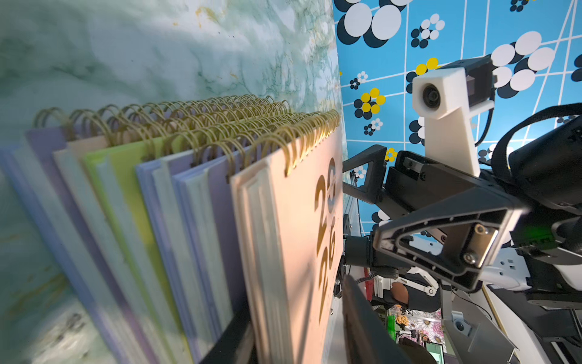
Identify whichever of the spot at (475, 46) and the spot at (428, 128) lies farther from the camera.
the spot at (475, 46)
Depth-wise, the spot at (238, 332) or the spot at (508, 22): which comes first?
the spot at (238, 332)
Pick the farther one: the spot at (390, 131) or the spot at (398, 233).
the spot at (390, 131)
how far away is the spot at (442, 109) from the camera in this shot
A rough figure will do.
6 inches
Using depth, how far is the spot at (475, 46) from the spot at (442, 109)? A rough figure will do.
22 inches
